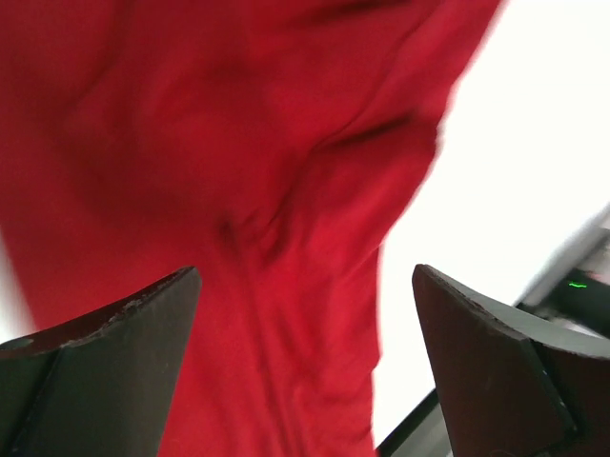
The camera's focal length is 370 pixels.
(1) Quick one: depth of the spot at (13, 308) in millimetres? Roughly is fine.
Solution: About 146 mm.
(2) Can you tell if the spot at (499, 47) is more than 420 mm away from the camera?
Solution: Nope.
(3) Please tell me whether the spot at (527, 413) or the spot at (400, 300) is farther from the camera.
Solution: The spot at (400, 300).
